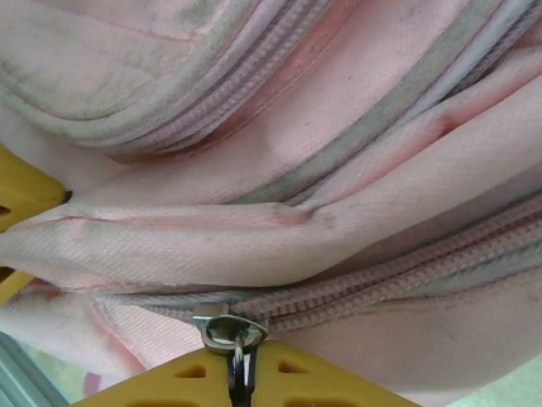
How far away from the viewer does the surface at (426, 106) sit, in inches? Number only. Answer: 3.4
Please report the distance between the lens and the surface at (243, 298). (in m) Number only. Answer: 0.090
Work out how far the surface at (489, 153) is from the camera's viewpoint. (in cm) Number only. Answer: 8.0
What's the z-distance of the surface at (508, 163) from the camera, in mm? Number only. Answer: 80
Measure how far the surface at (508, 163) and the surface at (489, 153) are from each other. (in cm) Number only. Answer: 0.4
